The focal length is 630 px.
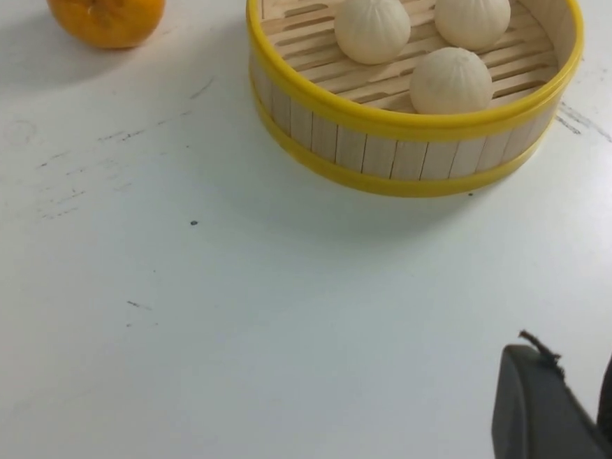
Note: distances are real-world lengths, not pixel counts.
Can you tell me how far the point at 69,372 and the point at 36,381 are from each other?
0.016 metres

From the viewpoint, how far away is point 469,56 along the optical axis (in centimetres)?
38.8

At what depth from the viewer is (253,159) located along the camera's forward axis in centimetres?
42.6

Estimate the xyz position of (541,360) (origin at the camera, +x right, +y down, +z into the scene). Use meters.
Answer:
(0.040, 0.022, 0.105)

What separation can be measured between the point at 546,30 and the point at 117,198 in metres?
0.318

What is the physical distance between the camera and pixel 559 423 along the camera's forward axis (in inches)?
3.51

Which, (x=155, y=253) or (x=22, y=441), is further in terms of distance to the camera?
(x=155, y=253)

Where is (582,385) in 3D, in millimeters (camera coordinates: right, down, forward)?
(149, 84, 336)

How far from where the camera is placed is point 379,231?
15.52 inches

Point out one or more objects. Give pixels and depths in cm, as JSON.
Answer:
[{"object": "bare white table", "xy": [158, 288], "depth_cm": 36.6}]

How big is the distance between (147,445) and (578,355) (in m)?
0.235

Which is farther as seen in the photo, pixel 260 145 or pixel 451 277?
pixel 260 145

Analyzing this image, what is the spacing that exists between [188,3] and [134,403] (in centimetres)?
33.5

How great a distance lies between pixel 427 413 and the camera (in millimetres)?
326

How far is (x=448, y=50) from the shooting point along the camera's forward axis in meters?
0.393

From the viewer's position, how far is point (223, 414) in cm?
32.4

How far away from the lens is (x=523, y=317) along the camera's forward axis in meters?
0.360

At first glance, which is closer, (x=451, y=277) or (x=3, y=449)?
(x=3, y=449)
